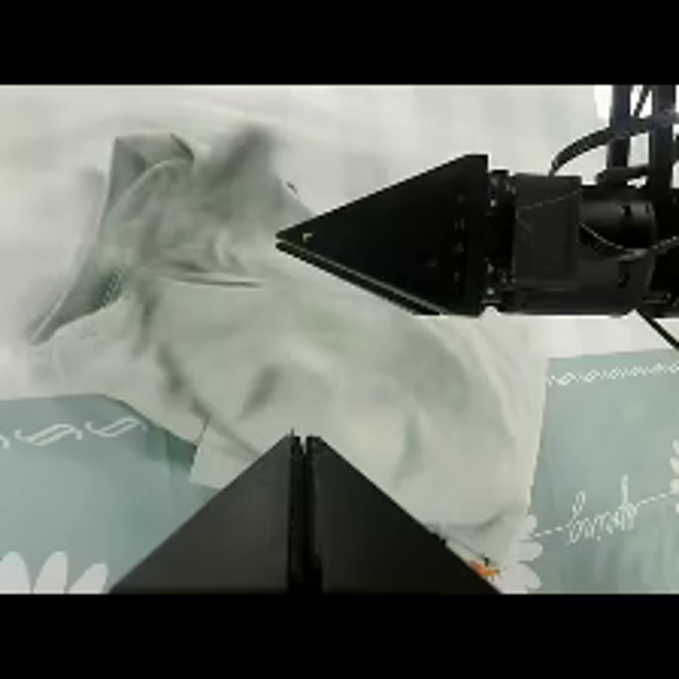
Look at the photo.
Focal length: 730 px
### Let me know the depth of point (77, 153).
about 385 mm

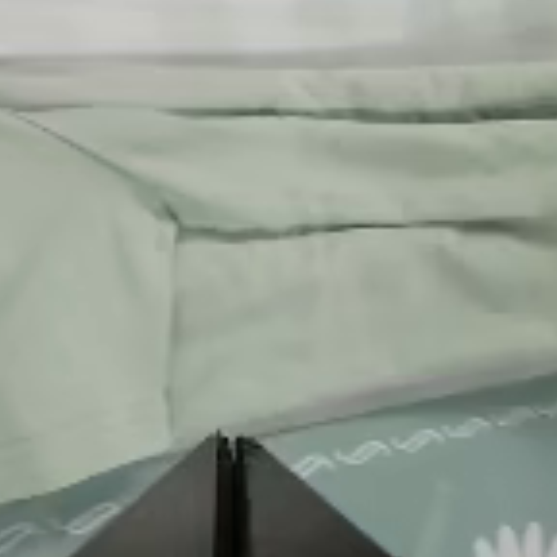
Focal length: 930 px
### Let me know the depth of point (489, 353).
about 487 mm

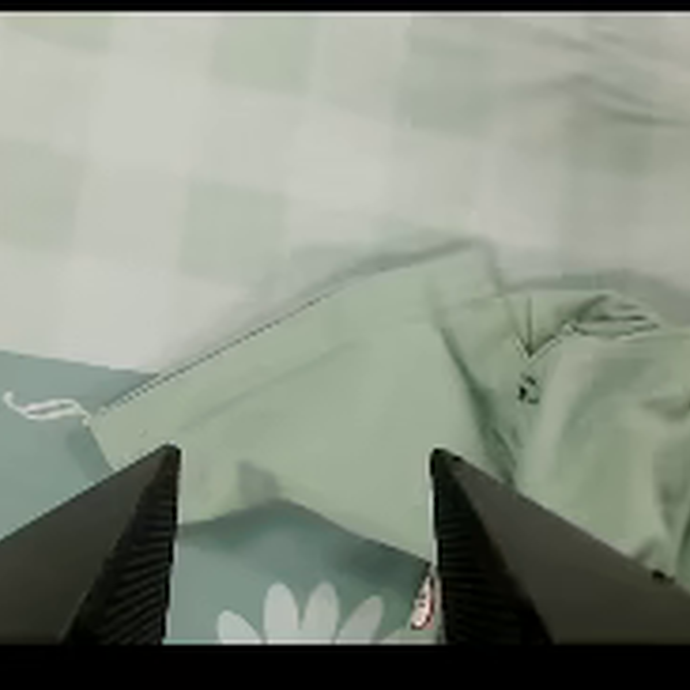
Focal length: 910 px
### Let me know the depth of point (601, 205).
about 393 mm

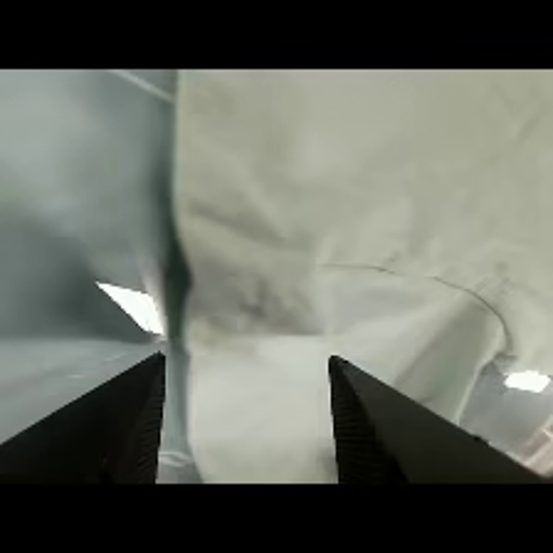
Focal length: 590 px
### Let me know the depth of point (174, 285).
about 164 mm

